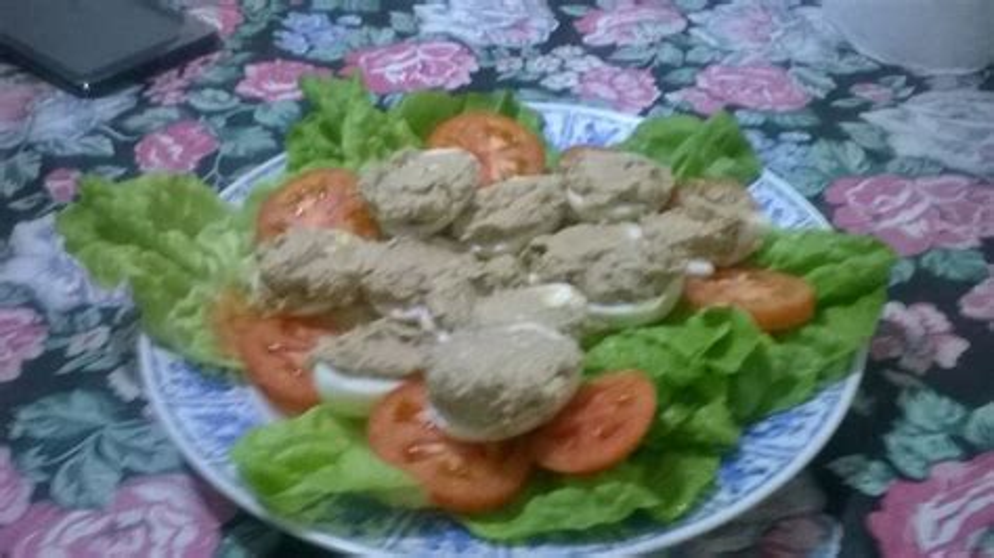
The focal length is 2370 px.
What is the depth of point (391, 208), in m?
0.90
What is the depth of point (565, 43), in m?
1.20
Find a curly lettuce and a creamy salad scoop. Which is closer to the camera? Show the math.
Curly lettuce: at (162, 252), depth ≈ 92.7 cm
Creamy salad scoop: at (502, 380), depth ≈ 80.0 cm
Depths: 80.0 < 92.7
Answer: creamy salad scoop
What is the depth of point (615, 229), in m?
0.90
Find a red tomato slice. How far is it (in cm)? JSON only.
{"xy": [445, 456], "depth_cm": 81.6}
